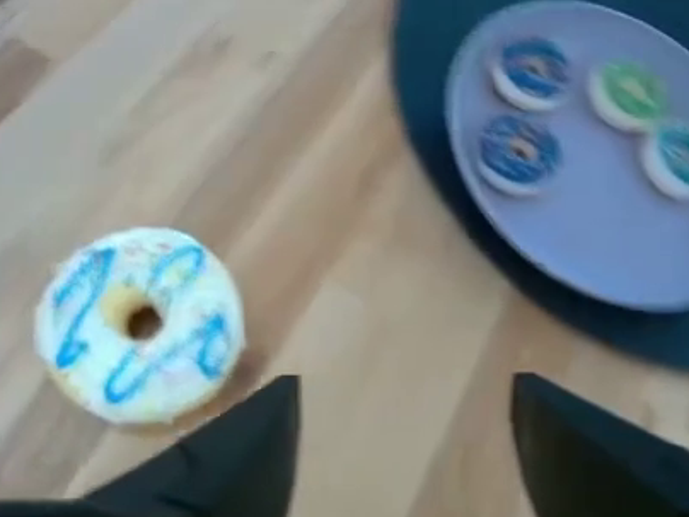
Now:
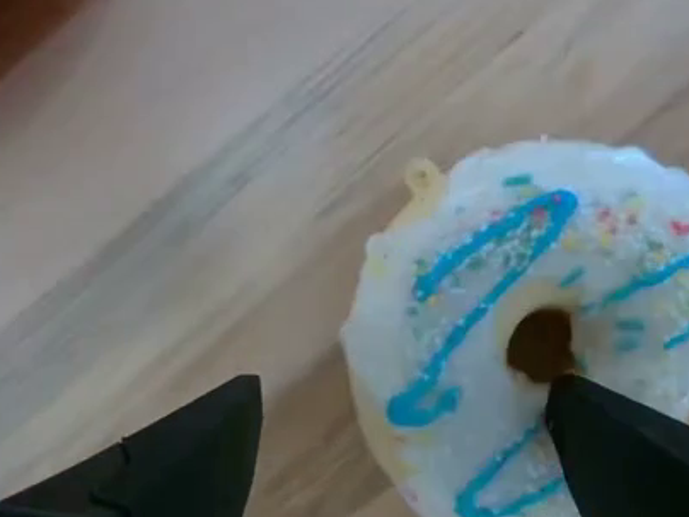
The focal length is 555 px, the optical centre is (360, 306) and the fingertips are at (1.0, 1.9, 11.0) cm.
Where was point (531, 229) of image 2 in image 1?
[97, 265]
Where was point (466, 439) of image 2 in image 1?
[97, 360]
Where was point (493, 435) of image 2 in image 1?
[111, 355]
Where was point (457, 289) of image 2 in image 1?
[73, 299]
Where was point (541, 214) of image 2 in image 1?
[99, 258]
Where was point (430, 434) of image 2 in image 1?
[78, 365]
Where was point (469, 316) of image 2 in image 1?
[82, 309]
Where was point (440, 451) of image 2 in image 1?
[87, 371]
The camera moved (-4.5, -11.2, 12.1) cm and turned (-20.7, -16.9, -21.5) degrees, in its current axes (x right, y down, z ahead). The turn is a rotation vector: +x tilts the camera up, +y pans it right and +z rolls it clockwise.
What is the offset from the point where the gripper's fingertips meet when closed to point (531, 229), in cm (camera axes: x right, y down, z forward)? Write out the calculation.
Match in image 1: (97, 265)
Lens distortion: small
With the camera's turn undone = (97, 265) rotated by (20.7, 16.9, 21.5) degrees = (328, -6)
Parallax in y = -6 - 229 = -235 px
Pixels from centre = -6 - 306 = -312 px
Depth = (focal length × move down - pixels from centre × move ahead) / parallax = (555 × (-11.2) - (-312) × 12.1) / (-235) = (-6216 - (-3775.2)) / (-235) = -2440.8 / (-235) = 10.4 cm
Right of the camera = (x - centre x) × depth / focal length = (531 - 360) × 10.4 / 555 = 3.2 cm
Down from the camera = (y - centre y) × depth / focal length = (229 - 306) × 10.4 / 555 = -1.4 cm
From the fingertips = (right, down, depth) - fingertips = (3.2, -1.4, 10.4) - (1.0, 1.9, 11.0) = (2.2, -3.3, -0.6) cm
Would the fingertips close on that exact spot? no
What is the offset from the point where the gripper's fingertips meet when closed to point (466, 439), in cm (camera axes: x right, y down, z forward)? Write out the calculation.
Match in image 1: (97, 360)
Lens distortion: small
With the camera's turn undone = (97, 360) rotated by (20.7, 16.9, 21.5) degrees = (302, 94)
Parallax in y = 94 - 439 = -345 px
Pixels from centre = 94 - 306 = -212 px
Depth = (focal length × move down - pixels from centre × move ahead) / parallax = (555 × (-11.2) - (-212) × 12.1) / (-345) = (-6216 - (-2565.2)) / (-345) = -3650.8 / (-345) = 10.6 cm
Right of the camera = (x - centre x) × depth / focal length = (466 - 360) × 10.6 / 555 = 2.0 cm
Down from the camera = (y - centre y) × depth / focal length = (439 - 306) × 10.6 / 555 = 2.5 cm
From the fingertips = (right, down, depth) - fingertips = (2.0, 2.5, 10.6) - (1.0, 1.9, 11.0) = (1.0, 0.6, -0.4) cm
Would the fingertips close on that exact spot? yes
